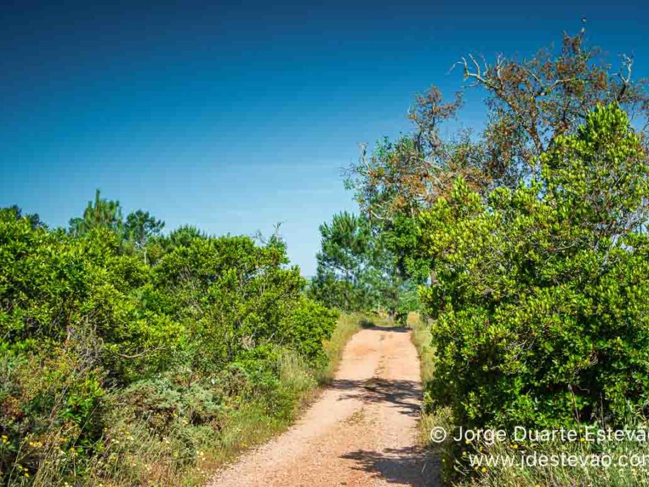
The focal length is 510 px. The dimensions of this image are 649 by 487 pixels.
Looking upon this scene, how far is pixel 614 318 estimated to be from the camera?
5.64m

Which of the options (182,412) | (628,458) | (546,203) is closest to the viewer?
(628,458)

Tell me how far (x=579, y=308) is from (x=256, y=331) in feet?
32.6

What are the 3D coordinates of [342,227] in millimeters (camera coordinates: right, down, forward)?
(1431, -1323, 41638)

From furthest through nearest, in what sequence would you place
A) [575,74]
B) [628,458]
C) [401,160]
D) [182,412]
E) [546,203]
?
[401,160], [575,74], [182,412], [546,203], [628,458]

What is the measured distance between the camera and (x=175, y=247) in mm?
15291

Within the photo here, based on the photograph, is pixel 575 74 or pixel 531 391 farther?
pixel 575 74

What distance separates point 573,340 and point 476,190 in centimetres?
932

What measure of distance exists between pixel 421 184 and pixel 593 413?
1118cm

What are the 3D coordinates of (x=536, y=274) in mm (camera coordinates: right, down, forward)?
(2681, 397, 6556)

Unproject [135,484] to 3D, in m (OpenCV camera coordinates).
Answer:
(-2.80, 3.56, 7.53)

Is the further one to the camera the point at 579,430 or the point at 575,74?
the point at 575,74

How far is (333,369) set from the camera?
20.7 m

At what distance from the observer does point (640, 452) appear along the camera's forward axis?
5401 millimetres

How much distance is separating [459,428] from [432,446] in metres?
3.07

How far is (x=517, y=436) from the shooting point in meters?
6.12

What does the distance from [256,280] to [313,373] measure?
4891mm

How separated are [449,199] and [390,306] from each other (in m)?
29.3

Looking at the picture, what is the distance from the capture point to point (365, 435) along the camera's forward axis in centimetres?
1202

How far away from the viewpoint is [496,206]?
7.27 metres

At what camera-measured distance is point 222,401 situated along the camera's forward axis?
11.5 metres

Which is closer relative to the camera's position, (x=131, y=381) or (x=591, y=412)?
(x=591, y=412)

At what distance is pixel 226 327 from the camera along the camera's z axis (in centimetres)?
1316
